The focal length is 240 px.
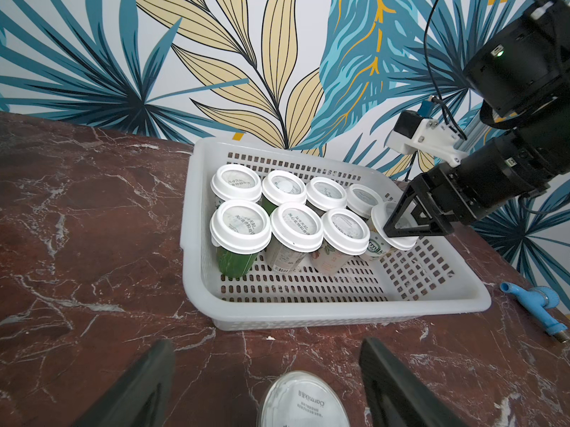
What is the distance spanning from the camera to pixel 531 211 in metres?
0.65

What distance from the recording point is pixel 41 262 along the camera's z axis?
0.24 m

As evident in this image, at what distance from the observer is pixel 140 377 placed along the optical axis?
6.9 cm

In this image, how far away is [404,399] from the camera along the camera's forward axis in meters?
0.07

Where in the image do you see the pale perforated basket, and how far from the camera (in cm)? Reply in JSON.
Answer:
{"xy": [332, 307], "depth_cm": 21.0}

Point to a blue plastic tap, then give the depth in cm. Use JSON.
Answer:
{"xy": [535, 303], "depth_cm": 48.7}

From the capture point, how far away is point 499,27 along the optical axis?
607 mm

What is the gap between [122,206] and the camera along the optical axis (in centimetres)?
33.3

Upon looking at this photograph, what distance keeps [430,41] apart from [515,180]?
0.49 metres

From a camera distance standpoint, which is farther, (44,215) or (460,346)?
(460,346)

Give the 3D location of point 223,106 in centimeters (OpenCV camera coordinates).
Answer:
(-13.9, -22.5, 52.5)

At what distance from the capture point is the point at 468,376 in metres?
0.34

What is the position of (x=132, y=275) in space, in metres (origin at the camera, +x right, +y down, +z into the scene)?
(-0.180, 0.069, 0.269)

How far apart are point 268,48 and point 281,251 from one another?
1.317 ft

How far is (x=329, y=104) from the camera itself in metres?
0.60

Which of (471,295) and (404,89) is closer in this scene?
(471,295)

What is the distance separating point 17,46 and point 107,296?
453mm

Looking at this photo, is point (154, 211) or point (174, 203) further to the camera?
point (174, 203)

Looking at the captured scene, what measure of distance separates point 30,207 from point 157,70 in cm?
31.4
